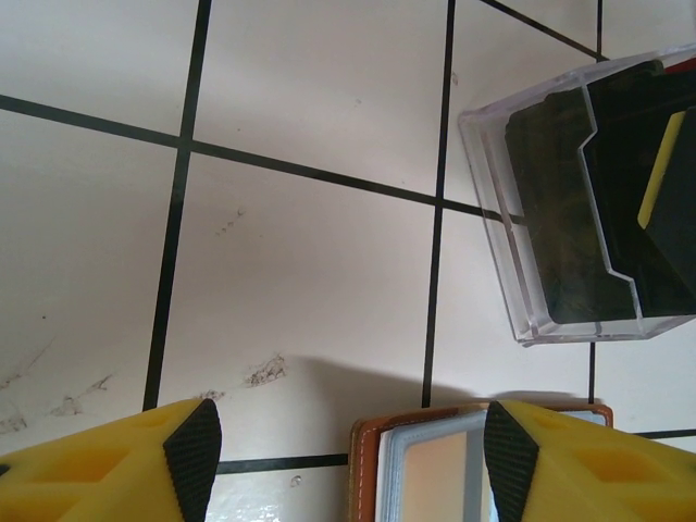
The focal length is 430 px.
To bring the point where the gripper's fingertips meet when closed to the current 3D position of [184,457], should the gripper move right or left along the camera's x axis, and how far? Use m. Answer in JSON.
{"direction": "left", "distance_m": 0.030}

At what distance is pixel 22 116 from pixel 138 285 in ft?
0.182

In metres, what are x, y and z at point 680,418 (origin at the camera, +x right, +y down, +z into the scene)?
(0.190, 0.088, 0.242)

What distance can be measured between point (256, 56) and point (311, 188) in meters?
0.049

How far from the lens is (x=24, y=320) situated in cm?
11.5

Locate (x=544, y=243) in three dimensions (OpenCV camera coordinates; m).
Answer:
(0.088, -0.009, 0.190)

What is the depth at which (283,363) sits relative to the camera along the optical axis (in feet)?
0.476

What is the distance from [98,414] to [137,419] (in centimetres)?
5.3

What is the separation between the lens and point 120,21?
0.130 m

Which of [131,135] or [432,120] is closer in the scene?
[131,135]

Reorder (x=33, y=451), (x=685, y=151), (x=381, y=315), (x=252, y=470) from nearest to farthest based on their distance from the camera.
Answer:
(x=33, y=451), (x=685, y=151), (x=252, y=470), (x=381, y=315)

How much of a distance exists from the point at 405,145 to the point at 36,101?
0.401ft

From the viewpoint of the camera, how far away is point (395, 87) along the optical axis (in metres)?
0.172

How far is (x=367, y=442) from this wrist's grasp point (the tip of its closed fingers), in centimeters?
4.7

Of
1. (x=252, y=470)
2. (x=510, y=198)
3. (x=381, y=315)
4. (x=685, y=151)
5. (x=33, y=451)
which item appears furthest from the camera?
(x=510, y=198)

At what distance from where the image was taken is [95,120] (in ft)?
0.411

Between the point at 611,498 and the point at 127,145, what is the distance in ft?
0.461

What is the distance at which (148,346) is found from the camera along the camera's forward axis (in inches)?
5.02

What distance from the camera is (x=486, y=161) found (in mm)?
190

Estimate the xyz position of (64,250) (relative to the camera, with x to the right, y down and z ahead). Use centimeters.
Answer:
(-7.9, -0.4, 12.0)

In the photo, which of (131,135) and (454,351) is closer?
(131,135)

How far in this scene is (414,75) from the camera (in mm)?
176

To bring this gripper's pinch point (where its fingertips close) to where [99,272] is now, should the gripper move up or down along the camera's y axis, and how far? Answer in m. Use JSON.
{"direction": "up", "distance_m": 0.032}

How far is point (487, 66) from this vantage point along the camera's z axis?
0.195m

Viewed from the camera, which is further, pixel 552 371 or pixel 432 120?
pixel 552 371

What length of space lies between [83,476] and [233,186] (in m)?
0.093

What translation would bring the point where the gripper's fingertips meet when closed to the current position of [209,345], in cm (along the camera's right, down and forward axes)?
(-4.4, -0.8, 4.1)
